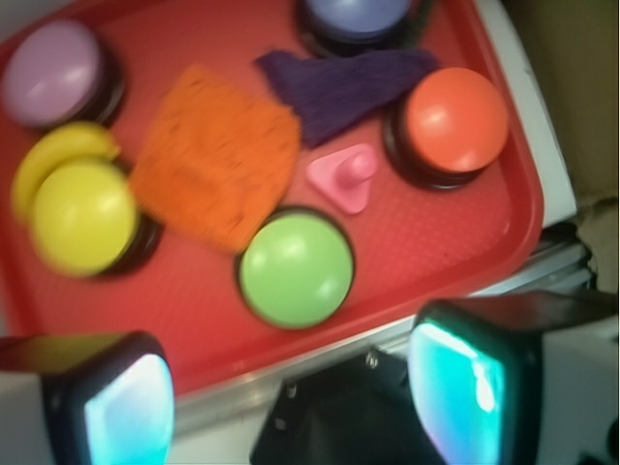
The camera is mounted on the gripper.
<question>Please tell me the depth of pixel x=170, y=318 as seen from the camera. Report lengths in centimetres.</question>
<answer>22.9cm</answer>
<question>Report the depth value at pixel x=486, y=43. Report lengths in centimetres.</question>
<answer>22.1cm</answer>
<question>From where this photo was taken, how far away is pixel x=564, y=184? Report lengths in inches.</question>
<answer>9.8in</answer>
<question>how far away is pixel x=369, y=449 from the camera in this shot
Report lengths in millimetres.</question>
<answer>189mm</answer>
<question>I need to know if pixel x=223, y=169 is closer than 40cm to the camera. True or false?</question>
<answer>true</answer>
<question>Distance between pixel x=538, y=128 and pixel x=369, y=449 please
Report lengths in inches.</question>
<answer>10.7in</answer>
